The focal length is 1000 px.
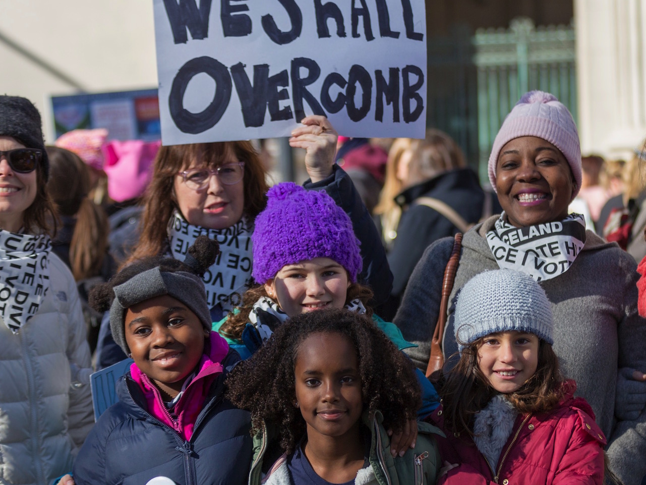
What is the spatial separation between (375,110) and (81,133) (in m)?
3.53

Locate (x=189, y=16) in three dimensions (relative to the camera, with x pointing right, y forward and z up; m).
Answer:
(-0.45, 3.41, 0.76)

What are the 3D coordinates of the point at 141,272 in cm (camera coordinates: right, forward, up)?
(-48, 266, -8)

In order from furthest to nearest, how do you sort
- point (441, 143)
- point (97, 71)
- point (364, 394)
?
point (97, 71) → point (441, 143) → point (364, 394)

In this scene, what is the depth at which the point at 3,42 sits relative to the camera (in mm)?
11623

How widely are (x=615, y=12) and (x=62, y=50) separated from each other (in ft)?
20.9

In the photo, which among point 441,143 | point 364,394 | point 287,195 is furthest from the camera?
point 441,143

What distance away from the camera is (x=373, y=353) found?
7.97 feet

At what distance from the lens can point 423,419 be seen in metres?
2.62

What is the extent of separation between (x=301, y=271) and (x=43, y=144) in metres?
0.93

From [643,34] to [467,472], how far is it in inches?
386

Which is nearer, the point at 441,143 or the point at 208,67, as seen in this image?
the point at 208,67

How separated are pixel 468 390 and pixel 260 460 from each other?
1.85ft

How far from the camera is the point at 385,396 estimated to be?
95.4 inches

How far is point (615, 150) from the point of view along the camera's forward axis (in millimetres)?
11314

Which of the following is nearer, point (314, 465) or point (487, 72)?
point (314, 465)

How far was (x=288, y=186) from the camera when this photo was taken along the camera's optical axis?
3013 millimetres

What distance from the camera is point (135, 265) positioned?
2.79 metres

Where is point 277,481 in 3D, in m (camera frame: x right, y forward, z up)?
(-0.11, 2.41, -0.58)

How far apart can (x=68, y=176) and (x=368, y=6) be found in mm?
1686

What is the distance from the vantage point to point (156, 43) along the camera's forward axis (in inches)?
134

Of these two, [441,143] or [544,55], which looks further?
[544,55]

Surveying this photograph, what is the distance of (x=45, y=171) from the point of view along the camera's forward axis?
125 inches
